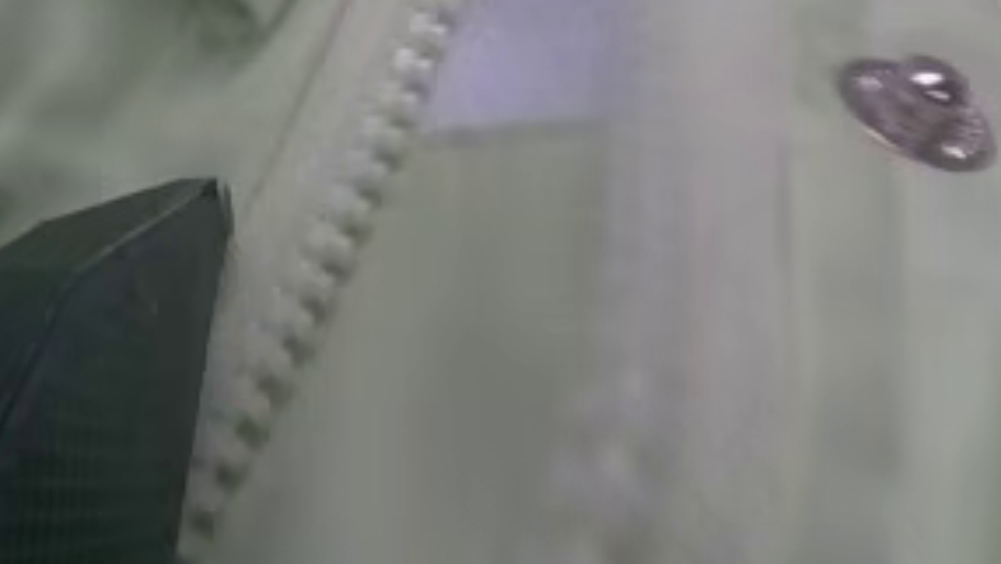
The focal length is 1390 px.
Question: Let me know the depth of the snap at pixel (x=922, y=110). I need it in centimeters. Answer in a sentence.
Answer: The snap at pixel (x=922, y=110) is at a depth of 10 cm.

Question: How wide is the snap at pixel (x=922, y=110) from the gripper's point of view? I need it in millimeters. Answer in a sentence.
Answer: The estimated width of the snap at pixel (x=922, y=110) is 12 mm.

